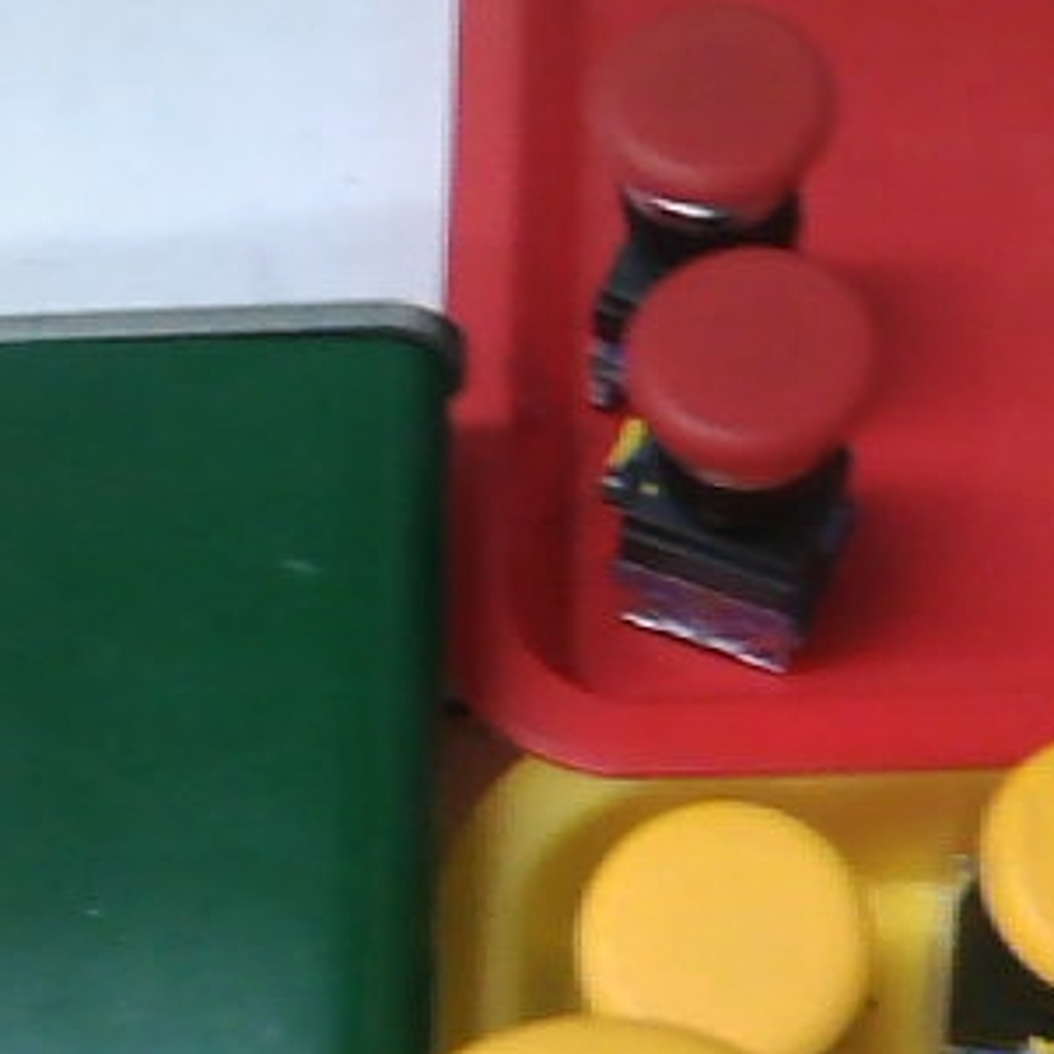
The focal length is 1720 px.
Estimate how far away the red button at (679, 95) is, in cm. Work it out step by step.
Actual size ≈ 3.8 cm
Edges: (597, 75), (828, 133)
Size in pixels = √((828 − 597)² + (133 − 75)²) = 238 px
Depth = focal length × actual size / size in pixels = 1720 × 3.8 / 238 = 27.5 cm
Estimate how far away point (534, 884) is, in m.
0.28
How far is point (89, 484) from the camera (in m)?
0.26
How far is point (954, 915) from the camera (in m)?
0.29
